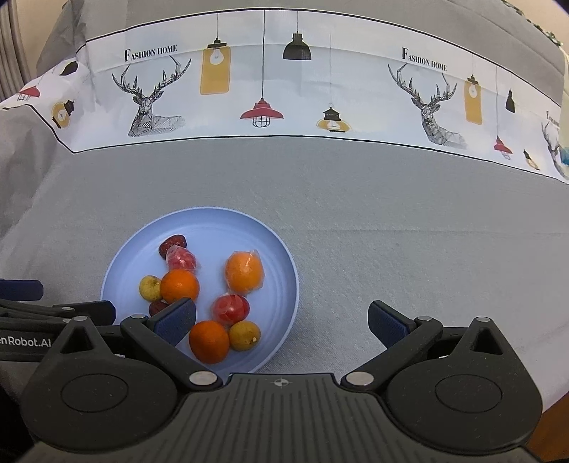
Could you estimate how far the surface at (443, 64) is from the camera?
Around 44.5 centimeters.
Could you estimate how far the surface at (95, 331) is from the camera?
Around 7.0 centimeters.
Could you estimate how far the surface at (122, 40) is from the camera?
Around 39.2 centimeters.
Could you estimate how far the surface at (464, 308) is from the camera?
Around 25.0 centimeters.
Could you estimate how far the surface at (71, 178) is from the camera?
Around 37.0 centimeters.
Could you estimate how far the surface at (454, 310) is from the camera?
Around 25.0 centimeters.
